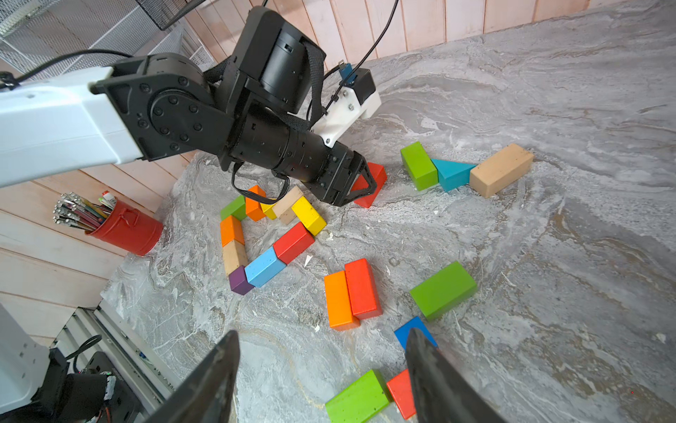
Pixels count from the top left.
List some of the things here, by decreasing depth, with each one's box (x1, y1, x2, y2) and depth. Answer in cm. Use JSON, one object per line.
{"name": "green block", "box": [220, 195, 247, 221], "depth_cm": 46.7}
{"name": "orange block", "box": [220, 215, 245, 246], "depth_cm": 44.2}
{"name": "orange block", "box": [245, 185, 266, 221], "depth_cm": 44.2}
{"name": "natural wooden block", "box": [272, 186, 303, 225], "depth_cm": 40.9}
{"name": "natural wooden block", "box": [223, 240, 249, 275], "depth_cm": 40.3}
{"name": "purple block", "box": [229, 266, 255, 295], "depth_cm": 36.9}
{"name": "yellow block", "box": [292, 196, 327, 236], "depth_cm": 36.9}
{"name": "blue block", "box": [245, 247, 286, 287], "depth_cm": 36.4}
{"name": "green block", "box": [401, 142, 438, 191], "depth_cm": 32.2}
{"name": "blue block", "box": [432, 159, 476, 191], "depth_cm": 30.3}
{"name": "natural wooden block", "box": [469, 143, 534, 198], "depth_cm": 27.9}
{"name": "orange block", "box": [324, 271, 360, 331], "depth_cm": 27.7}
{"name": "green block", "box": [410, 261, 477, 320], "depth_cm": 24.6}
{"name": "green block", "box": [325, 370, 392, 423], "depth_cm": 23.2}

